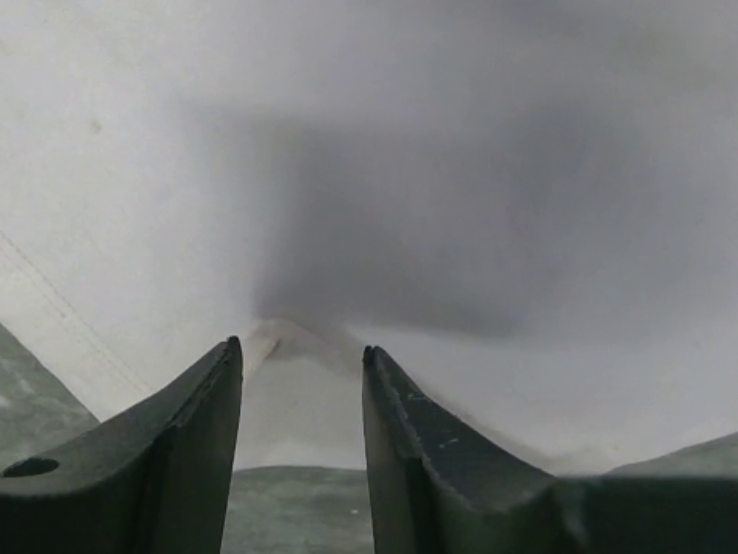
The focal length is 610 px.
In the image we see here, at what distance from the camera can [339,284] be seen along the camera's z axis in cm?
15.9

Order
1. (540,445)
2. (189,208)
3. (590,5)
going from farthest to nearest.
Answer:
1. (540,445)
2. (189,208)
3. (590,5)

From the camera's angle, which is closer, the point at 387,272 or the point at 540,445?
the point at 387,272

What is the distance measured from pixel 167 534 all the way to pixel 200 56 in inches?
3.61

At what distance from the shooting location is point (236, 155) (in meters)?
0.14

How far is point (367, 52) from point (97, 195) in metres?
0.07

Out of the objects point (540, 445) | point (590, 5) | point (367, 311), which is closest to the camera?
point (590, 5)

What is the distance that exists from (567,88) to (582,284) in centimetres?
5.3

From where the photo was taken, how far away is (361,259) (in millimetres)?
155

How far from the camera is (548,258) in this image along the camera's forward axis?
0.514 ft

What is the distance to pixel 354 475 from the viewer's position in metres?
0.21

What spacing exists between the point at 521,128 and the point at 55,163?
106 millimetres

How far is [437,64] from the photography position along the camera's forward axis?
12.7 cm

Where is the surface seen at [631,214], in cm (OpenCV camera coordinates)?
(6.2, -1.5, 15.0)

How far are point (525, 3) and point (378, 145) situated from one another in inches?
1.59

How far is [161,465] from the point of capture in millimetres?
77

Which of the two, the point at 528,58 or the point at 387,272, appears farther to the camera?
the point at 387,272

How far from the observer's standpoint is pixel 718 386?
18.6 centimetres

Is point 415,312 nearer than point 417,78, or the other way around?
point 417,78

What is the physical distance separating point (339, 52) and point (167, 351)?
0.10 m

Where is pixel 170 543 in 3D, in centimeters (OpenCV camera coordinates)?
(-2.7, 3.7, 8.1)

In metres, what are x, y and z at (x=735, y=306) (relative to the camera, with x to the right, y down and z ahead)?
(0.097, 0.008, 0.168)

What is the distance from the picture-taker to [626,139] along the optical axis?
13.8cm
